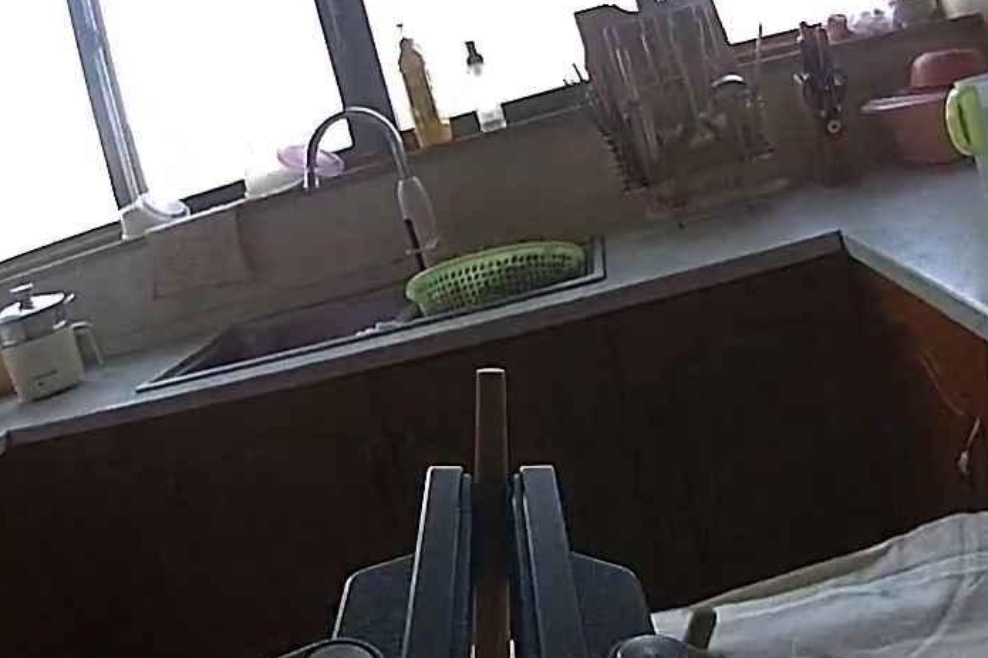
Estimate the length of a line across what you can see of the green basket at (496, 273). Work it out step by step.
Actual span ~ 28.4 cm
Opposite edges: (408, 299), (585, 250)
Span in pixels = sqrt((585 - 408)**2 + (299 - 250)**2) = 184 px
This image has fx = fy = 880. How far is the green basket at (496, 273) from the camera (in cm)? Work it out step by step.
Distance = focal length * actual span / span in pixels = 880 * 28.4 / 184 = 135.8 cm
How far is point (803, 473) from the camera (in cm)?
120.4
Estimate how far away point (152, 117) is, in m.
1.900
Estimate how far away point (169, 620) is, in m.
1.372
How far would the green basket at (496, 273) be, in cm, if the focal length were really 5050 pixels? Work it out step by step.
Distance = focal length * actual span / span in pixels = 5050 * 28.4 / 184 = 779.5 cm
